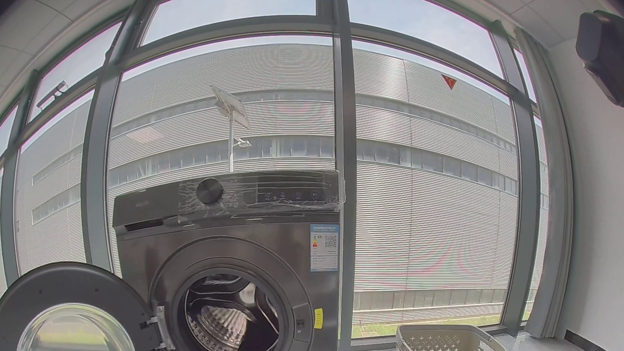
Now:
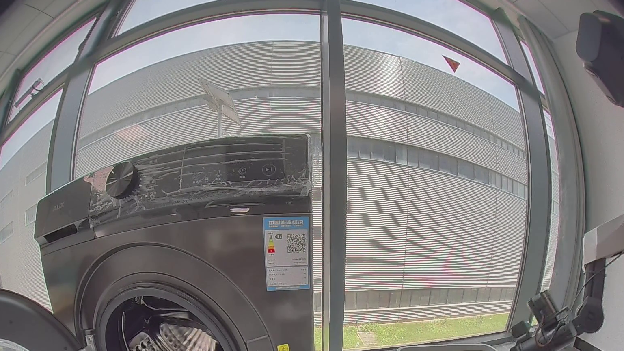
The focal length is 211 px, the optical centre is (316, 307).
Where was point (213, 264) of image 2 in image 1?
[276, 253]
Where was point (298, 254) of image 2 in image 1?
[332, 249]
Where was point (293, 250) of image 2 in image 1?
[328, 246]
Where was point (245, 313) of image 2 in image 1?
[294, 287]
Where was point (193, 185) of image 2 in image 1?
[265, 201]
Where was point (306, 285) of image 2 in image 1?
[336, 268]
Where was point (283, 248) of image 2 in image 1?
[322, 244]
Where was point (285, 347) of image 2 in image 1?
[320, 311]
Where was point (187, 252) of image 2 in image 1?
[258, 244]
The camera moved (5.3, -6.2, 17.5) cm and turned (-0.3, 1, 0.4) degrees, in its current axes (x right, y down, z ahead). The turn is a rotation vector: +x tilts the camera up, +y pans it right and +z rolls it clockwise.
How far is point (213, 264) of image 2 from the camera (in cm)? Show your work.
In image 1: (276, 253)
Lens distortion: too large to triangulate
Estimated depth ~ 29.6 cm
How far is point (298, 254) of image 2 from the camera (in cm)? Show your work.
In image 1: (332, 249)
Lens distortion: small
With the camera's turn undone = (332, 249) rotated by (0.3, -1, -0.4) degrees = (328, 248)
Disparity in x = 328 - 298 = 30 px
Pixels from centre = 328 - 316 = 12 px
Depth = (focal length * move right - pixels from centre * move ahead) / disparity = (211 * 5.3 - 12 * 17.5) / 30 = (1118.3 - 210) / 30 = 908.3 / 30 = 30.3 cm
